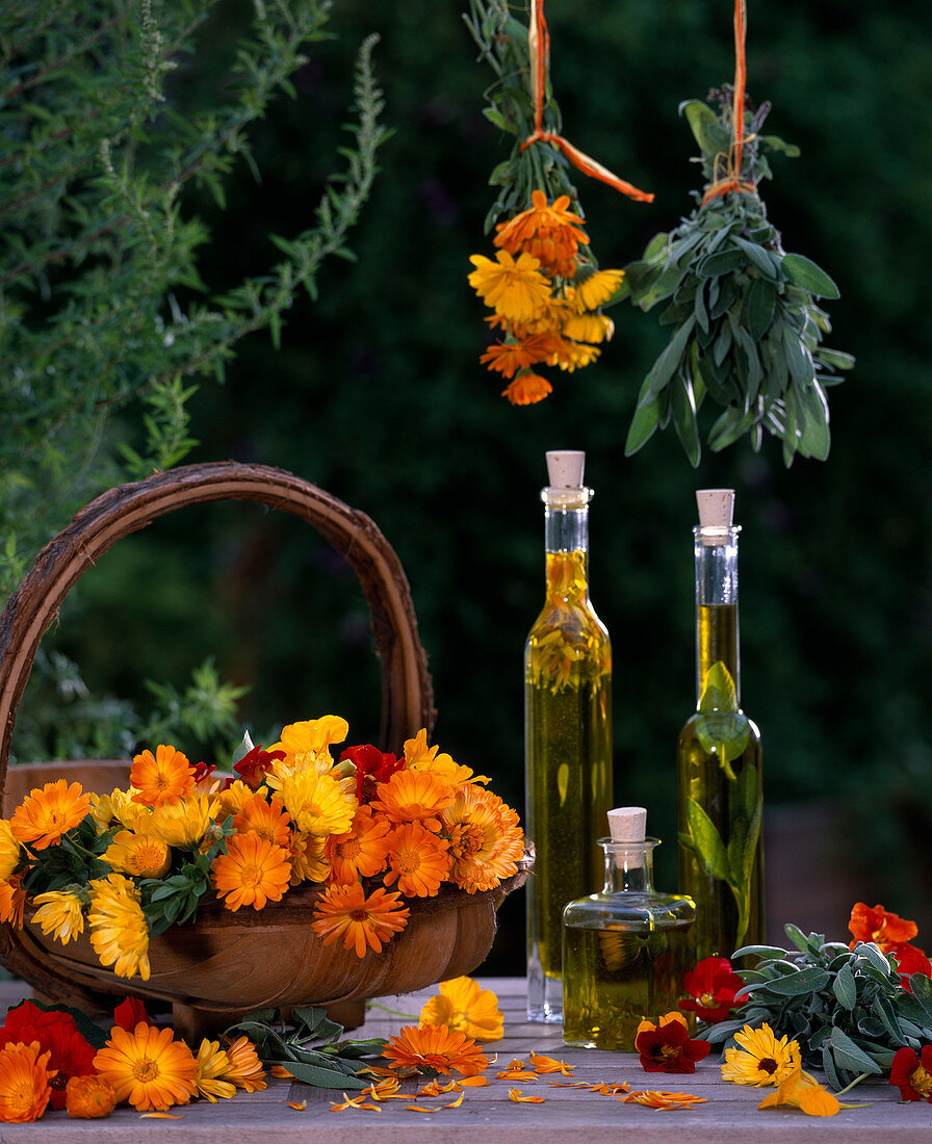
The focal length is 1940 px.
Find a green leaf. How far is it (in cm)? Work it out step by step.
Location: (667, 363)
Endpoints: (641, 408), (694, 316)
Apparent size = √((694 - 641)² + (408 - 316)²) = 106 px
Real size ≈ 6.6 cm
Distance = focal length × real size / apparent size = 1940 × 6.6 / 106 = 120.8 cm
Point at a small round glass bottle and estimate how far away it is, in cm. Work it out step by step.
Location: (624, 950)
Endpoints: (601, 1048), (643, 812)
Apparent size = √((643 - 601)² + (1048 - 812)²) = 240 px
Real size ≈ 13.5 cm
Distance = focal length × real size / apparent size = 1940 × 13.5 / 240 = 109.1 cm
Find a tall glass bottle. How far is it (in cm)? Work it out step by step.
Location: (562, 735)
Endpoints: (552, 1019), (571, 452)
Apparent size = √((571 - 552)² + (1019 - 452)²) = 567 px
Real size ≈ 34.1 cm
Distance = focal length × real size / apparent size = 1940 × 34.1 / 567 = 116.7 cm
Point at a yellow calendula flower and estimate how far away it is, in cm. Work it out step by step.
Location: (119, 926)
Endpoints: (107, 877), (131, 976)
Apparent size = √((131 - 107)² + (976 - 877)²) = 102 px
Real size ≈ 5.2 cm
Distance = focal length × real size / apparent size = 1940 × 5.2 / 102 = 98.9 cm
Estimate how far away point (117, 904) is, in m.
0.982
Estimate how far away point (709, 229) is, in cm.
120.0
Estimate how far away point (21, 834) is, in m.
1.016
